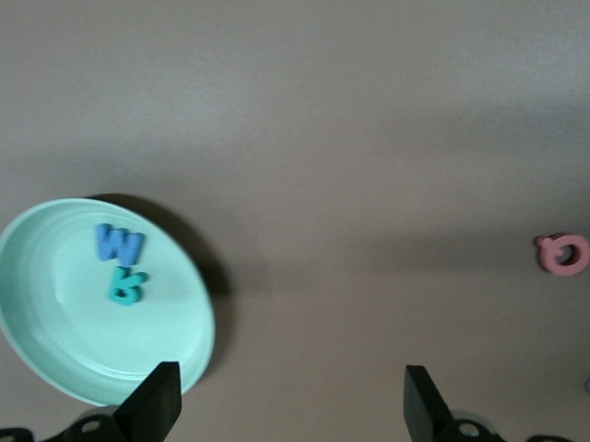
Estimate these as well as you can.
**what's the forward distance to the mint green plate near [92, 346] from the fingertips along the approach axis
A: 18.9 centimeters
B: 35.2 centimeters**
A

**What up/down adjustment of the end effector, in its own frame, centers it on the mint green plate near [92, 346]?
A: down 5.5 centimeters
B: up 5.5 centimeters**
A

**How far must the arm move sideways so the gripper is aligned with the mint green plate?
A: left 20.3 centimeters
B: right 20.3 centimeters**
A

